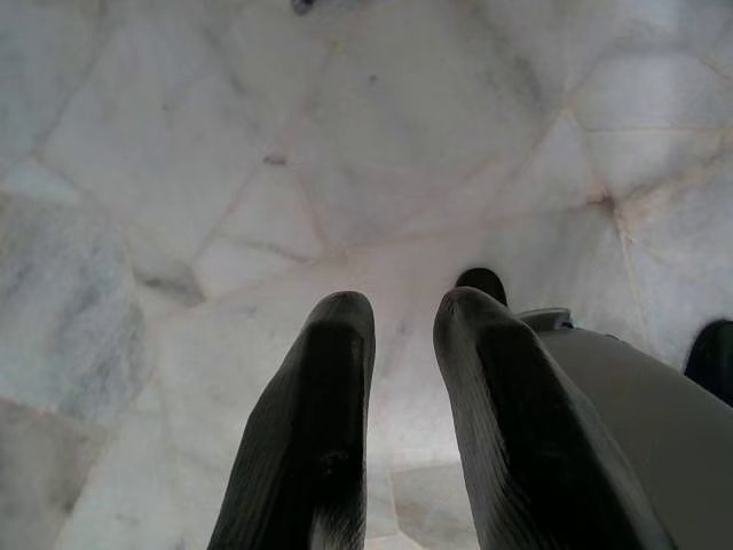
Looking through the camera, the spot at (127,507) is about 73.1 cm away.
The distance from the spot at (448,204) to the spot at (385,78) is 20.3 cm.
The picture puts the spot at (710,156) at a depth of 62.3 cm.
The real-world distance between the spot at (710,156) and the spot at (127,507) is approximately 99.8 cm.
